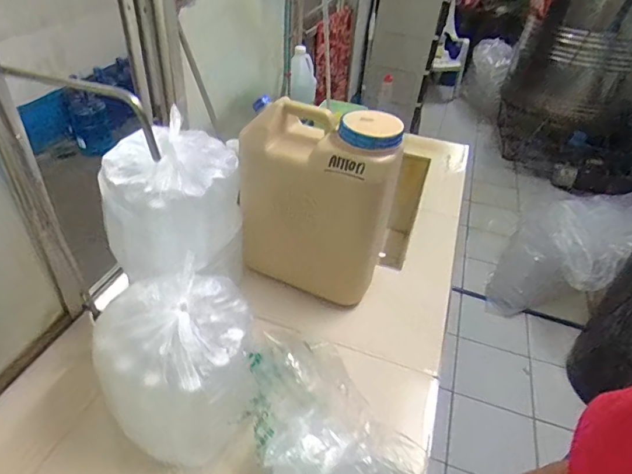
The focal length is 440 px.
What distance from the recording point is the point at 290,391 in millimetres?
795

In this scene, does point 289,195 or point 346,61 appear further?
point 346,61

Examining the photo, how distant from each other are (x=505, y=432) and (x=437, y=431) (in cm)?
30.7

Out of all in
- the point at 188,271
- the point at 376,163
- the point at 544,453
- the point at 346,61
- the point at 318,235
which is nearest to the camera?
the point at 188,271

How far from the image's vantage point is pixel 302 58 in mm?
1686

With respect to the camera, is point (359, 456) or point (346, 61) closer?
point (359, 456)

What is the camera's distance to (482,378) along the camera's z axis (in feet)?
6.322

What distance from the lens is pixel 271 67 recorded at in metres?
1.609

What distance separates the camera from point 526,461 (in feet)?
5.452

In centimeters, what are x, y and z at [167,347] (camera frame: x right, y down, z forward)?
(-22.4, 16.6, 64.9)

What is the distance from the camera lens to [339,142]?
0.833 m

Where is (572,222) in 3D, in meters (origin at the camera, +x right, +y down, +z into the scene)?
(1.112, -0.065, 1.979)

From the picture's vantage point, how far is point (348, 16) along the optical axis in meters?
2.469

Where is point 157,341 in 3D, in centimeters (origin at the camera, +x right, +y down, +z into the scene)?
(-23.9, 15.6, 64.9)

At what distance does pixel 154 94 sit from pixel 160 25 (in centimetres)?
15.8

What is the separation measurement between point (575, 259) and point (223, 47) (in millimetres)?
1533

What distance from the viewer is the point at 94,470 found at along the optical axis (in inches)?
28.45

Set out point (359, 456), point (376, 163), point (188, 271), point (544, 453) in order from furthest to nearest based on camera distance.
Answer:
1. point (544, 453)
2. point (376, 163)
3. point (188, 271)
4. point (359, 456)

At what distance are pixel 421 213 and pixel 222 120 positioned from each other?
734 millimetres

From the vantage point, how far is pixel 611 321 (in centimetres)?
189.9

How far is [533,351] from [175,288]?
191.2 cm

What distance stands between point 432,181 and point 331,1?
4.369 ft

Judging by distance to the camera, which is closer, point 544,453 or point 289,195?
point 289,195
